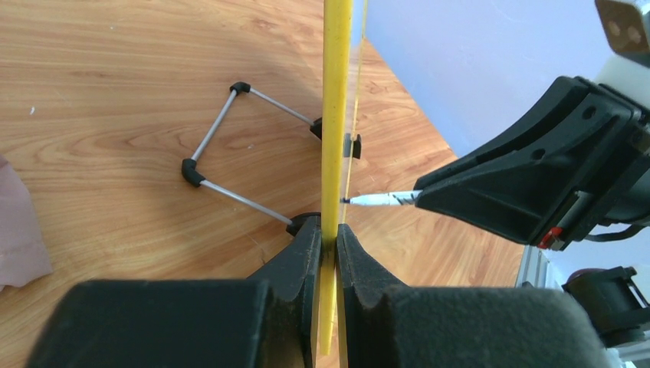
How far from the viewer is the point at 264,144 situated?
346 mm

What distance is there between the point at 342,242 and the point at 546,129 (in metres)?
0.17

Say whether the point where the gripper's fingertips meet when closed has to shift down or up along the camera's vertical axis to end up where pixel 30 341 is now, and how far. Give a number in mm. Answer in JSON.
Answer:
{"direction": "down", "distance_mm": 56}

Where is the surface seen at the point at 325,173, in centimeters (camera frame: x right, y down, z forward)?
(-0.2, -0.4, 10.3)

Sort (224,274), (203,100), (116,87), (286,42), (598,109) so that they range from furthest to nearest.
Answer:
(286,42)
(203,100)
(116,87)
(224,274)
(598,109)

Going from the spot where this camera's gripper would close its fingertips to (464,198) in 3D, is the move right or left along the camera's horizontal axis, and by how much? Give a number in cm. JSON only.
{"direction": "right", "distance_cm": 9.1}

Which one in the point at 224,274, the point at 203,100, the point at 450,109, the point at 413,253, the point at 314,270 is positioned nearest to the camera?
the point at 314,270

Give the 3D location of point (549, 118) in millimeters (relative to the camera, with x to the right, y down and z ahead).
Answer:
(138, -44, 207)

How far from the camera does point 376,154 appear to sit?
0.49 meters

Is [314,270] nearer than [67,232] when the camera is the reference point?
Yes

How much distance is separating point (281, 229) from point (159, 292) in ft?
0.88

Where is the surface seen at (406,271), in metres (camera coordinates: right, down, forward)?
(0.088, 0.098, 0.383)

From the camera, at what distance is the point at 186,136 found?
28.7cm

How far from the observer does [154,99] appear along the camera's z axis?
0.941ft

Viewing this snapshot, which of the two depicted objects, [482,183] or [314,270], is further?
[482,183]

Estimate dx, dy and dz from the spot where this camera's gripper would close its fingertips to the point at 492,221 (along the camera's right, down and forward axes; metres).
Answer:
(0.113, 0.005, 0.079)

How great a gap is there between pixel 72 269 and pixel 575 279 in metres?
0.55

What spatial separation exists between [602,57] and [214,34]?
680 mm

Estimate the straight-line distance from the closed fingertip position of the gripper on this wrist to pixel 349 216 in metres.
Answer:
0.22

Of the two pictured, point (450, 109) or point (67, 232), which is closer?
point (67, 232)

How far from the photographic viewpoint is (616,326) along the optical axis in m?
0.39

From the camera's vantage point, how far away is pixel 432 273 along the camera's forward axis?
1.360 ft

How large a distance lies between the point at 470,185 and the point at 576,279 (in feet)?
1.15

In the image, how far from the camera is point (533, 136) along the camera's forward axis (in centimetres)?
21.4

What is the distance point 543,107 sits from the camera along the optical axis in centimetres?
21.3

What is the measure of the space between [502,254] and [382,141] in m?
0.30

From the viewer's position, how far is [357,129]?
49.8cm
